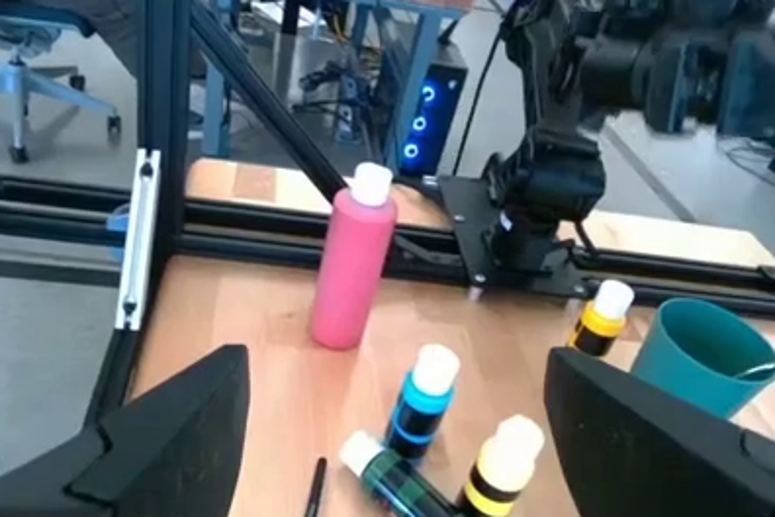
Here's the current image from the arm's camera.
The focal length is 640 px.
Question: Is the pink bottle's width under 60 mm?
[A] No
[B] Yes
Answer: [B] Yes

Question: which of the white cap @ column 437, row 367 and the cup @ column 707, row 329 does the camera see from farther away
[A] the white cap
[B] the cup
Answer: [B] the cup

